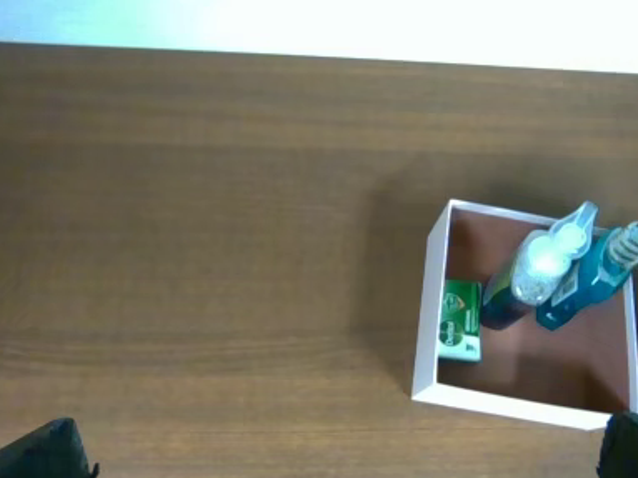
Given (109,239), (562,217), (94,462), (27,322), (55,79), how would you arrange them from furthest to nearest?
(55,79), (562,217), (109,239), (27,322), (94,462)

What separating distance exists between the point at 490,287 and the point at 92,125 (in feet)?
1.647

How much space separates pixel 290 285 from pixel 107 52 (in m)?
0.398

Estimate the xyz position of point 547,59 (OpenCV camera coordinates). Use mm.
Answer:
(318, -250, 737)

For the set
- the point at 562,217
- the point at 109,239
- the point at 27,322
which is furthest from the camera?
the point at 562,217

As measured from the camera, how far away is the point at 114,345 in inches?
21.99

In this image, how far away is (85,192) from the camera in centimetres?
63.1

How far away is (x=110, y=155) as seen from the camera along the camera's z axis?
2.143 ft

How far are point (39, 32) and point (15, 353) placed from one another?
407mm

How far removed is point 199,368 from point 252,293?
9.5 centimetres

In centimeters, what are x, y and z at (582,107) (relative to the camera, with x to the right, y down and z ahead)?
(36.3, -18.1, 72.5)

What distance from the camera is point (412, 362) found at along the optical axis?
56.5cm

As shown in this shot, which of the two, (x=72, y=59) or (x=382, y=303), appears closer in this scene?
(x=382, y=303)

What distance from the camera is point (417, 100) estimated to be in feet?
2.339

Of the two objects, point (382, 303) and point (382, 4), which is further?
point (382, 4)

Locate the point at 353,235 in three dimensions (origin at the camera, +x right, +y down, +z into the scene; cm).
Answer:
(4.2, -0.4, 62.5)

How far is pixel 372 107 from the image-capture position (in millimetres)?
703

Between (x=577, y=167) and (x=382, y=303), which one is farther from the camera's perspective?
(x=577, y=167)

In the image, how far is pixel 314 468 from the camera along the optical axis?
517 millimetres

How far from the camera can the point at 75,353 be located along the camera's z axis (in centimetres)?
55.3

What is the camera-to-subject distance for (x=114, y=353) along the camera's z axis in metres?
0.555

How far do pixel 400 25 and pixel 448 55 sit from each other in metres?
0.091

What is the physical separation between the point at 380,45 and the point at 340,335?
39.1 centimetres
